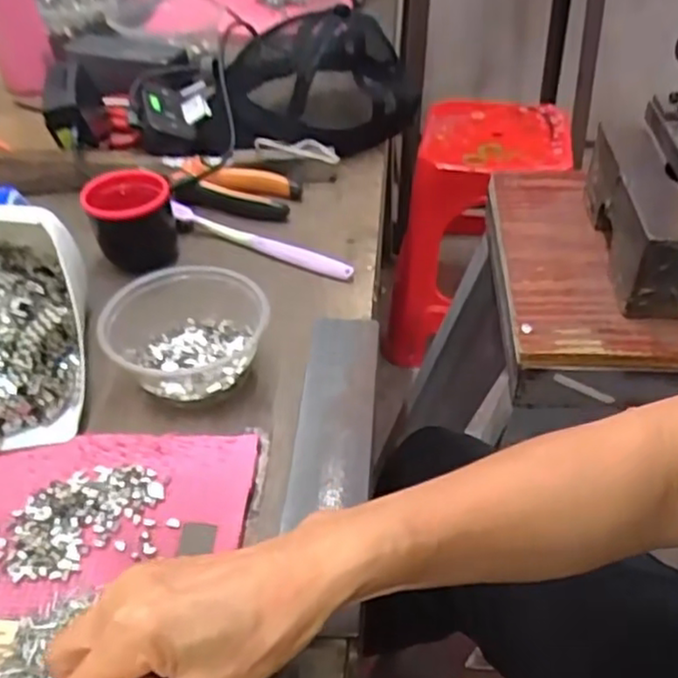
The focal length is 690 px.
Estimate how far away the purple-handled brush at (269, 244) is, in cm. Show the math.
Edges: (171, 211), (353, 277)
Actual span parallel to the image plane ~ 16.4 cm
Span in the image = sqrt((353 - 171)**2 + (277 - 211)**2) = 194 px
Distance from the camera = focal length * actual span / span in the image = 690 * 16.4 / 194 = 58.3 cm
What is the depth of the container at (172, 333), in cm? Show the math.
Edges: (96, 322), (269, 322)
Actual span parallel to the image plane ~ 11.9 cm
Span in the image = 269 - 96 = 173 px
Distance from the camera = focal length * actual span / span in the image = 690 * 11.9 / 173 = 47.5 cm
